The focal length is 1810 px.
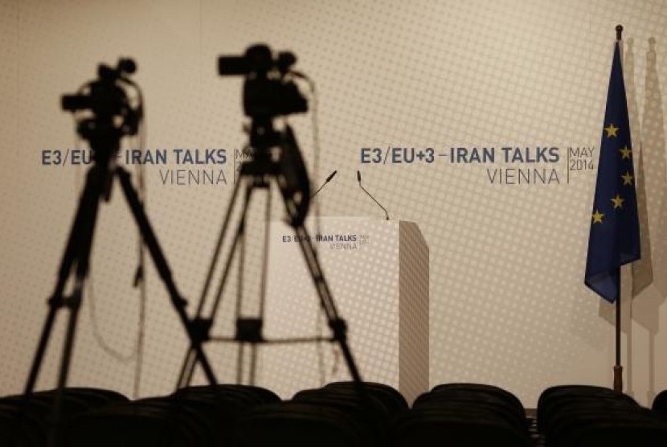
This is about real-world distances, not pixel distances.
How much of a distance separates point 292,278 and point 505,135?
6.74 feet

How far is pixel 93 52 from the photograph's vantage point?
13.2 meters

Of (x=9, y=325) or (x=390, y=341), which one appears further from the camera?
(x=9, y=325)

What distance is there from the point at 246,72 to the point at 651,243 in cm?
603

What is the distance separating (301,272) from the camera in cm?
1077

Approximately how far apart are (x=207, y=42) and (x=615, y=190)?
10.8 feet

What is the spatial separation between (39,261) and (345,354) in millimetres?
7595

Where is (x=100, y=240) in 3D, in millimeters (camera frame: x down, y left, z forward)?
(125, 1685, 13125)

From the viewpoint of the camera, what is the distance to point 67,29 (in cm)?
1327

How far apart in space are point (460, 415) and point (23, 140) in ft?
26.9

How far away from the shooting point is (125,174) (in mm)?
6023

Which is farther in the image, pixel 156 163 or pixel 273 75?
pixel 156 163

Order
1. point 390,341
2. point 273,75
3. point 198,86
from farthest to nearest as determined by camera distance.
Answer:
1. point 198,86
2. point 390,341
3. point 273,75

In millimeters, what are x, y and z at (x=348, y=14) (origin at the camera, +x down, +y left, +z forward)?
(-1434, -102, 12461)

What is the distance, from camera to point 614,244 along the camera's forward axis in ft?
36.4

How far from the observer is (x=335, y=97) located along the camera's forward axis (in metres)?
12.4

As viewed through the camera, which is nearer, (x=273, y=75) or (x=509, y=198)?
(x=273, y=75)

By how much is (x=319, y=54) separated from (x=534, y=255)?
2065 mm

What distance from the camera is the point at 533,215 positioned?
1191 cm

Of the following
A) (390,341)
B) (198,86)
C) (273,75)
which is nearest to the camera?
(273,75)

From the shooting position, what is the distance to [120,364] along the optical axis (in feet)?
42.7

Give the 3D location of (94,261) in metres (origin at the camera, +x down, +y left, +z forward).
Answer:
(0.28, 1.72, 13.07)

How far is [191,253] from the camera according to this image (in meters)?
12.8
